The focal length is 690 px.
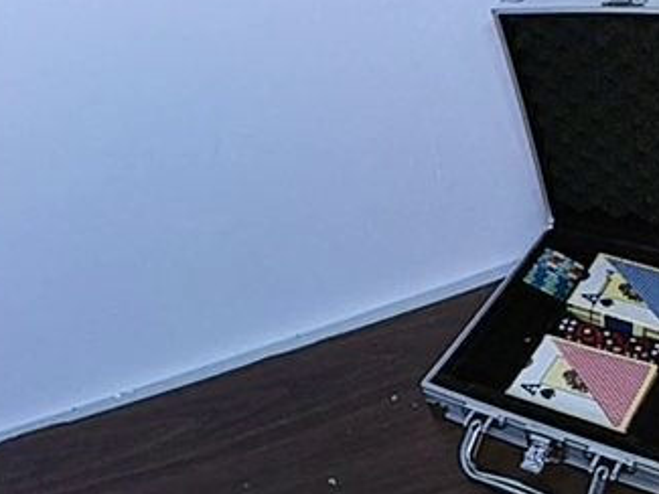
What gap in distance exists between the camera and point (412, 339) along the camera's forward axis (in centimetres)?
58.0

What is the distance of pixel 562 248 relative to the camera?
555mm

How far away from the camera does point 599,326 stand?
49.1 cm

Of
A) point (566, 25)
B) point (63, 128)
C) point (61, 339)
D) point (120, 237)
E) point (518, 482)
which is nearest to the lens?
point (518, 482)

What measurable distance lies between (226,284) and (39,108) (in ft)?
0.74

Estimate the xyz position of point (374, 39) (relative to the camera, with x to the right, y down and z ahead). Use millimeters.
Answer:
(35, -162, 519)

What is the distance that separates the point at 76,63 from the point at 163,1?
3.36 inches

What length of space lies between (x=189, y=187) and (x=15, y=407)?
0.32 metres

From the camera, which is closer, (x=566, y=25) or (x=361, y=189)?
(x=566, y=25)

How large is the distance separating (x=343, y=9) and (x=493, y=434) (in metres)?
0.33

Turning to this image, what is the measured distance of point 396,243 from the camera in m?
0.61

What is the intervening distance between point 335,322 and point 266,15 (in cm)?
28.4

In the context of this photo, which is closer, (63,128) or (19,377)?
(63,128)

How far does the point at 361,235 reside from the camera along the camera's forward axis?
60.1 cm

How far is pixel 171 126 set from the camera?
53.5 cm

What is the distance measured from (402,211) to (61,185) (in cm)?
29.2

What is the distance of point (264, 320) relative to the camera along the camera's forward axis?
63.2 cm

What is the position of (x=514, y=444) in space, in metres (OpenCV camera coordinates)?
(0.127, 0.134, 0.447)

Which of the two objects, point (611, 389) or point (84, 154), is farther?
point (84, 154)

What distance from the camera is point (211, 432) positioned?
1.834 ft

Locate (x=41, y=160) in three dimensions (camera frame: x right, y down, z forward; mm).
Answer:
(-238, -74, 535)

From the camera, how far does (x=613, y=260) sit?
0.53 meters

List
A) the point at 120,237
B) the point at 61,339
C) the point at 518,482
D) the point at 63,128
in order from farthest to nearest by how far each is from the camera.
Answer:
the point at 61,339, the point at 120,237, the point at 63,128, the point at 518,482
